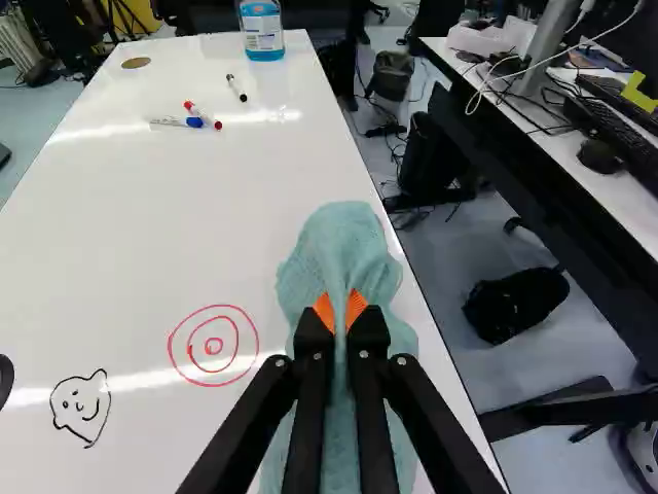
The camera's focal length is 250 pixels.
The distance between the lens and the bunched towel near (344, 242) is 8.0 inches.
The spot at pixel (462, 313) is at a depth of 44.6 inches.
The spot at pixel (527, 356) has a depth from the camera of 40.9 inches.
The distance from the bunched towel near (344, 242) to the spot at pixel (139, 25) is 167.9 inches.
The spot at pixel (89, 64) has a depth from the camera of 81.8 inches.
